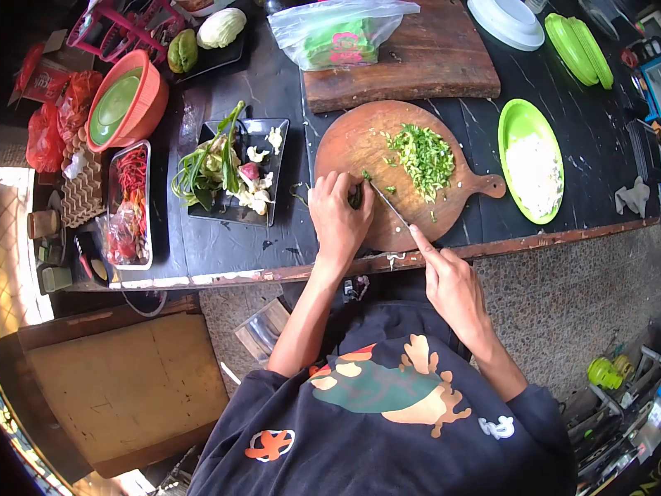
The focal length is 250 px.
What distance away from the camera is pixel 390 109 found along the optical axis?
38.5cm

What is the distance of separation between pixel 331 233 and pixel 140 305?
118.4 centimetres

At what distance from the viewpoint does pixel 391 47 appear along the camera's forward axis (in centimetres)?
35.2

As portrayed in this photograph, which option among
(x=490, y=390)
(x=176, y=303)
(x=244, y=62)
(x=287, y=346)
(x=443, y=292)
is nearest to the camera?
(x=490, y=390)

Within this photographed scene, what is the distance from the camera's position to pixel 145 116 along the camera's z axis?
0.391 meters

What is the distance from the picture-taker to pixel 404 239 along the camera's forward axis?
0.408 m

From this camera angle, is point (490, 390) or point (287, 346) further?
point (287, 346)

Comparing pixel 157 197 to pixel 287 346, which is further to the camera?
pixel 157 197

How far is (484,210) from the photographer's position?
39.5 cm

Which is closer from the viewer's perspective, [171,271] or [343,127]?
[343,127]

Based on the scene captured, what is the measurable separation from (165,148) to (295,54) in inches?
14.22

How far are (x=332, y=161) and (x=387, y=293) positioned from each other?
272 mm

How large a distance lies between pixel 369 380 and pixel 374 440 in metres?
0.093

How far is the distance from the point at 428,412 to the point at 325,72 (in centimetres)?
53.6

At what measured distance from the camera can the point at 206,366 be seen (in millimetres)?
1395

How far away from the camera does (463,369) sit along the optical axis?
0.954ft

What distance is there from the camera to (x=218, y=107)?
17.28 inches

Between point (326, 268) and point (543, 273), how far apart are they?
147.5cm

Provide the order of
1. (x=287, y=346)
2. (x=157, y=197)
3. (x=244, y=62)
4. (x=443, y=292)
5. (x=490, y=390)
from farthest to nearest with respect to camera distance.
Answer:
(x=157, y=197), (x=244, y=62), (x=287, y=346), (x=443, y=292), (x=490, y=390)

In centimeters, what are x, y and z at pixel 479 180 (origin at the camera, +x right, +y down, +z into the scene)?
(25.7, -11.9, 37.5)

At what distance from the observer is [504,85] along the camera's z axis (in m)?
0.358

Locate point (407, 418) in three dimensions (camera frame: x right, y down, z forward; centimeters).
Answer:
(8.3, 19.3, 22.9)

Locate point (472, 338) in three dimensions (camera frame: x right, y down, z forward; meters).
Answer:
(0.200, 0.130, 0.303)
